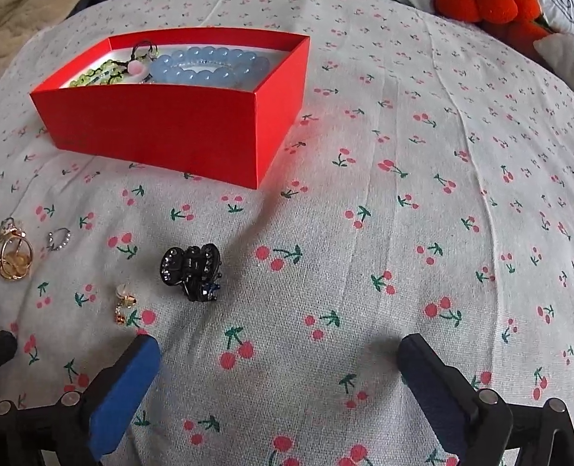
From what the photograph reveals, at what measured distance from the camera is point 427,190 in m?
0.147

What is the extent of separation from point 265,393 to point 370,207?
0.097 metres

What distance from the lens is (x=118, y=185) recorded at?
14.3 centimetres

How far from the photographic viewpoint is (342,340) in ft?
0.333

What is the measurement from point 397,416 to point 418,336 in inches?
1.27

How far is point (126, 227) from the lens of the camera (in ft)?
0.422

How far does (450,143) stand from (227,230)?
16.7 cm

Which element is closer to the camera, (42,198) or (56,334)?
(56,334)

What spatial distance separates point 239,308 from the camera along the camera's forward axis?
0.352 feet

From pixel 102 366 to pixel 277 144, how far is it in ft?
0.470

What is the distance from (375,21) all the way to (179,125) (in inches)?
12.89

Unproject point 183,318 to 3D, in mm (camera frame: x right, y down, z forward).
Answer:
(-42, 34, 105)

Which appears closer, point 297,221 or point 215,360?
point 215,360

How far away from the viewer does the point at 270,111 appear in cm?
12.5

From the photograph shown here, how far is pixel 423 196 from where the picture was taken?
5.65 inches

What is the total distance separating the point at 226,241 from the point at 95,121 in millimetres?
112

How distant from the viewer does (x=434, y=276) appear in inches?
4.61

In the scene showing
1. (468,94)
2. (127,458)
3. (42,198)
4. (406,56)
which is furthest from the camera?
(406,56)

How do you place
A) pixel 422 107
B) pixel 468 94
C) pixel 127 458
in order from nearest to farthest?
pixel 127 458 → pixel 422 107 → pixel 468 94

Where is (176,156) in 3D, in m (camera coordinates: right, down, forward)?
(-0.059, -0.042, 0.141)

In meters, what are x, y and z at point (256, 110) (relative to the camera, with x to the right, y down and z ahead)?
(-0.012, -0.050, 0.108)

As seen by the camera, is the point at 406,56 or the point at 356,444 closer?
the point at 356,444

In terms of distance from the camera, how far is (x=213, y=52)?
6.33 inches
